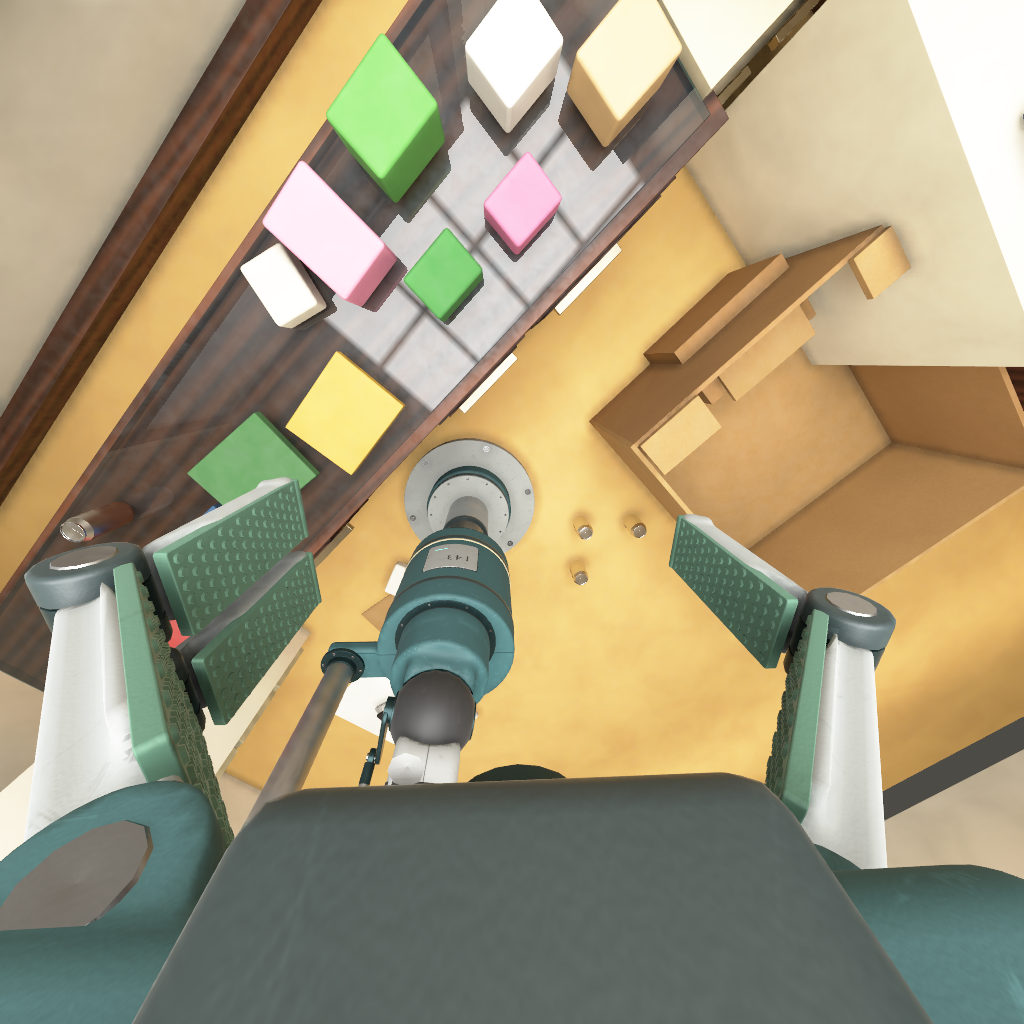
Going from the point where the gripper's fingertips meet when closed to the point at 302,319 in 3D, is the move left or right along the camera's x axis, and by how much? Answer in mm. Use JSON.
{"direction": "left", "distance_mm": 441}

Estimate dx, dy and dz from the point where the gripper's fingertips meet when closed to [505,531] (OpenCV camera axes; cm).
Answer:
(-2.2, 7.3, 153.0)

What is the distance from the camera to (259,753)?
2.193 m

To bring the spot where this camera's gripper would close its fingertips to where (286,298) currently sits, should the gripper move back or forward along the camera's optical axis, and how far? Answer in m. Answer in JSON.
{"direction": "forward", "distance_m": 0.597}

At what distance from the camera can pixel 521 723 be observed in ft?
7.226

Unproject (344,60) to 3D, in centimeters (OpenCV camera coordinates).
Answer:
(-50.7, -136.7, 116.0)

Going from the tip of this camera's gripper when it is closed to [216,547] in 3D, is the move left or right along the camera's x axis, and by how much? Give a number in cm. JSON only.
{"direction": "left", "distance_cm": 8.0}

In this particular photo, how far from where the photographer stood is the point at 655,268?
4.592 feet

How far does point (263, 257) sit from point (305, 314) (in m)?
0.112

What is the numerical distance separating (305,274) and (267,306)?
0.334ft

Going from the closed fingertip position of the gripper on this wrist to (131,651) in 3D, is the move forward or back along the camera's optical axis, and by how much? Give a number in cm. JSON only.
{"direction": "back", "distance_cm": 11.0}

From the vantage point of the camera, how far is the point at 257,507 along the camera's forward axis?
0.438ft

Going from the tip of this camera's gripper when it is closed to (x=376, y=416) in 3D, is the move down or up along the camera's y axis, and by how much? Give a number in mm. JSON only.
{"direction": "up", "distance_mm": 237}

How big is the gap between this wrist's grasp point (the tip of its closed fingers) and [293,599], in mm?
87

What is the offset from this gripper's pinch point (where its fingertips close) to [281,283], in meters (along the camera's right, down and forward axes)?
(-0.451, -0.468, 0.587)

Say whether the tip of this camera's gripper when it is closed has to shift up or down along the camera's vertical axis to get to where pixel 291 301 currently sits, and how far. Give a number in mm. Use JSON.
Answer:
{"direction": "up", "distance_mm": 439}

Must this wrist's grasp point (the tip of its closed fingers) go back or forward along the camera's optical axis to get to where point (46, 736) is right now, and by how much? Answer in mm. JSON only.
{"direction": "back", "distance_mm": 119}

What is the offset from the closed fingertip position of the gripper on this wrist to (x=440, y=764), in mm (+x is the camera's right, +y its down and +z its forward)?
(-94, 342, 365)

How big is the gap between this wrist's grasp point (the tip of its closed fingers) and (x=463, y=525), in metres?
1.107

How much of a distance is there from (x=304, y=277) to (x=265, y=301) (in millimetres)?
92
